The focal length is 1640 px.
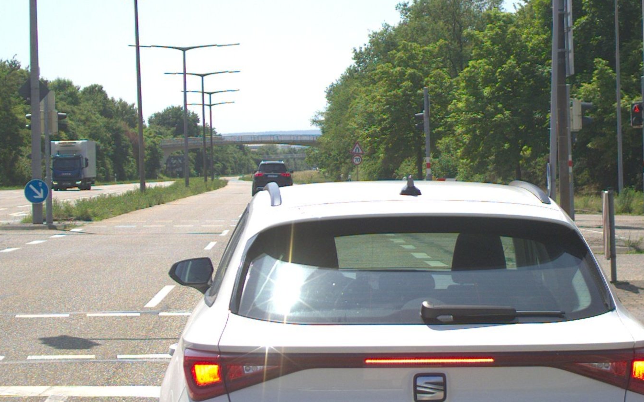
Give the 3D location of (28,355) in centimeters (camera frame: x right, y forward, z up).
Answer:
(-235, 1315, -123)

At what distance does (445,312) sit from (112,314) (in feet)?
39.5

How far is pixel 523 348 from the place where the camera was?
15.9ft

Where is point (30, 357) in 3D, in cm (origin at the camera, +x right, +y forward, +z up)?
(-229, 1290, -122)

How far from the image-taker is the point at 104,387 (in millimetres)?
11203

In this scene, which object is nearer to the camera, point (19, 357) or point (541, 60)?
point (19, 357)

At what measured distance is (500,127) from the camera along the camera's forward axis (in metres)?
65.2

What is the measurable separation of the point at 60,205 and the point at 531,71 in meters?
24.5

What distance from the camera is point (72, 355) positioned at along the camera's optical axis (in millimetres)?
13117

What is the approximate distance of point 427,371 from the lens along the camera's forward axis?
4.76 m

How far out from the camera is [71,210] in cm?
4541

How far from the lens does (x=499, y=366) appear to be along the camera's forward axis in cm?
479

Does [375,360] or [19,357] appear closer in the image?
[375,360]

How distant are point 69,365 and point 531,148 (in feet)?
174

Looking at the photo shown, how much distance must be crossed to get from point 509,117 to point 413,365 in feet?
193

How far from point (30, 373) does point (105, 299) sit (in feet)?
21.4

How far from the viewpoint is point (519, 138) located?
65.6 metres

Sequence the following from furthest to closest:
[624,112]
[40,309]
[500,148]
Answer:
[500,148], [624,112], [40,309]

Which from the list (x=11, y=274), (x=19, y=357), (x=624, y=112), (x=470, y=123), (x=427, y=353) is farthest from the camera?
(x=470, y=123)

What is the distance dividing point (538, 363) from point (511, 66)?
61376 millimetres

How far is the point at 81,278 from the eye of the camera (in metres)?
21.6

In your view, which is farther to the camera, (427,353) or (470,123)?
(470,123)

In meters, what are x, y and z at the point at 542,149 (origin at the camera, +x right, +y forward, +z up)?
(9.06, 67.46, 2.11)
